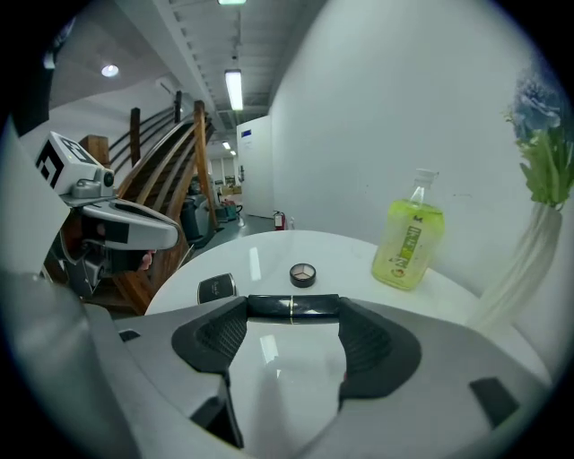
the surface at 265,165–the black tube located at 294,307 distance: 275.6 centimetres
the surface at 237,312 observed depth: 7.8 centimetres
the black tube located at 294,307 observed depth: 9.3 centimetres
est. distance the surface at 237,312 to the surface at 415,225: 24.3 centimetres
